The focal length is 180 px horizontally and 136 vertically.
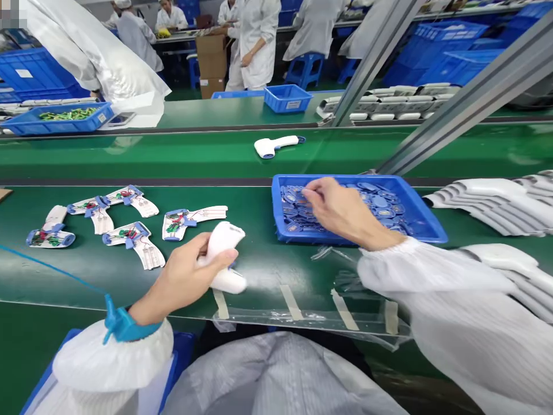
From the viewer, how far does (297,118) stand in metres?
0.808

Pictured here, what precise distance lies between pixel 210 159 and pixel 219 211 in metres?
0.899

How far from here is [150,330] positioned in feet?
0.538

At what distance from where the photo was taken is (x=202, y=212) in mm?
371

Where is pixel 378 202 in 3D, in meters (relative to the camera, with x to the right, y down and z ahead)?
(0.182, -0.013, 0.417)

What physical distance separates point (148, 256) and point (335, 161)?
2.681ft

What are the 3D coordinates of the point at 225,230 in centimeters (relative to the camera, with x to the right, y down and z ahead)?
(-6.6, 4.1, 22.9)

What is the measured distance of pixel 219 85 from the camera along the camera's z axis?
2.207m

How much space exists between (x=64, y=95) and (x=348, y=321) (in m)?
2.595

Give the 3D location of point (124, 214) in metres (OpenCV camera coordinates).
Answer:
(-0.350, 0.024, 0.342)

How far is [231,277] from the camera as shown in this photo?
0.272 m

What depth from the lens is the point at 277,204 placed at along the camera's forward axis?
13.88 inches

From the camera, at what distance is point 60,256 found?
0.256m

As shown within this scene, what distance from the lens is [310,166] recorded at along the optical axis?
0.888 meters

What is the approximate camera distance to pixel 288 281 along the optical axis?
0.336 metres
